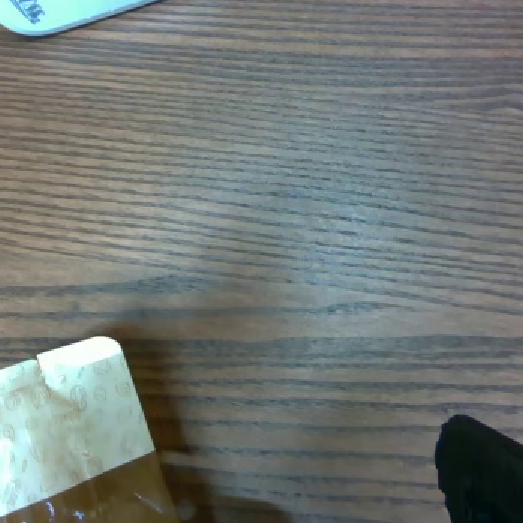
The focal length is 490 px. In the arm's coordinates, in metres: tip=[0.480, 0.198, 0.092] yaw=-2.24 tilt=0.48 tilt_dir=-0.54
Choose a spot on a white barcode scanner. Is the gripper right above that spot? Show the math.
White barcode scanner: at (35, 14)
Where the gripper would land: (222, 361)
Gap right in the image ~ -0.074 m
Gap up in the image ~ 0.137 m
Image right, in the arm's axes = (cos(yaw), sin(yaw)) = (cos(-2.24), sin(-2.24)) = (-0.620, -0.784)
Image up, in the arm's axes = (-sin(yaw), cos(yaw)) = (0.784, -0.620)
Move = gap right * image right + gap up * image up = -0.074 * (-0.620, -0.784) + 0.137 * (0.784, -0.620) = (0.153, -0.027) m
New position = tip + move = (0.480, 0.198) + (0.153, -0.027) = (0.633, 0.171) m
Distance to move = sqrt(0.153**2 + (-0.027)**2) = 0.155 m
Lined up (within 0.02 m)? 0.155 >= 0.02, so no
